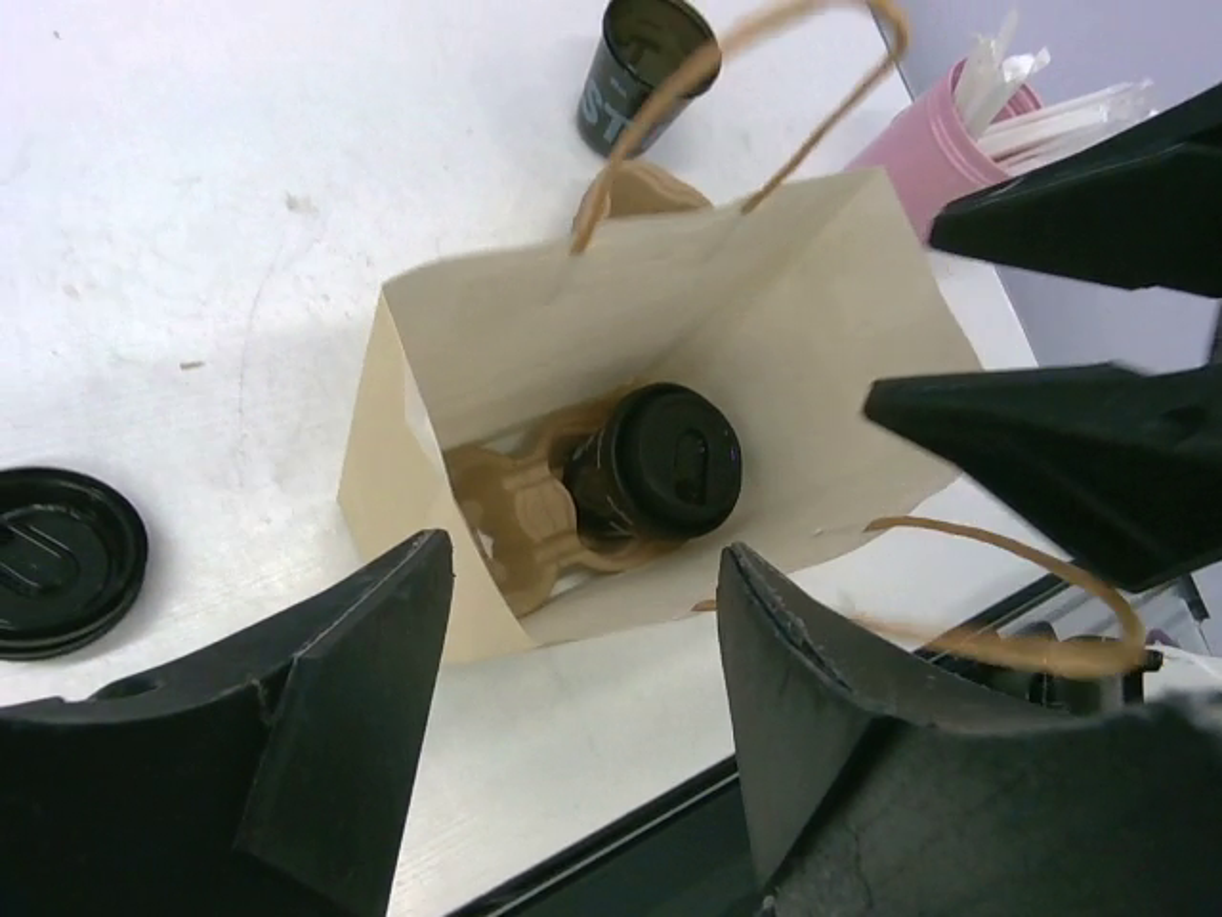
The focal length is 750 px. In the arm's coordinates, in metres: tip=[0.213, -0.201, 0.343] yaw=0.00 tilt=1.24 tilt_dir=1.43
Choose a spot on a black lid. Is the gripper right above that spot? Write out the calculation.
Black lid: at (73, 543)
Going straight down, the gripper lands at: (499, 598)
Offset right in the image ~ -0.160 m
Offset up in the image ~ 0.048 m
Image right, in the arm's axes = (cos(yaw), sin(yaw)) = (cos(0.00), sin(0.00)) = (1.000, 0.000)
Image up, in the arm's axes = (-sin(yaw), cos(yaw)) = (0.000, 1.000)
Move = offset right * image right + offset up * image up = -0.160 * (1.000, 0.000) + 0.048 * (0.000, 1.000) = (-0.160, 0.048) m
Target = tip + move = (0.213, -0.201) + (-0.160, 0.048) = (0.053, -0.153) m
Distance to move = sqrt((-0.160)**2 + 0.048**2) = 0.167 m
Lined up (within 0.02 m)? 0.167 >= 0.02, so no
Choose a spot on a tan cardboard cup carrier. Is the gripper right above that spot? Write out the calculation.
Tan cardboard cup carrier: at (774, 306)
Going straight down, the gripper lands at: (499, 598)
Offset right in the image ~ 0.145 m
Offset up in the image ~ 0.160 m
Image right, in the arm's axes = (cos(yaw), sin(yaw)) = (cos(0.00), sin(0.00)) = (1.000, 0.000)
Image up, in the arm's axes = (-sin(yaw), cos(yaw)) = (0.000, 1.000)
Move = offset right * image right + offset up * image up = 0.145 * (1.000, 0.000) + 0.160 * (0.000, 1.000) = (0.145, 0.160) m
Target = tip + move = (0.213, -0.201) + (0.145, 0.160) = (0.358, -0.041) m
Distance to move = sqrt(0.145**2 + 0.160**2) = 0.216 m
Lined up (within 0.02 m)? 0.216 >= 0.02, so no
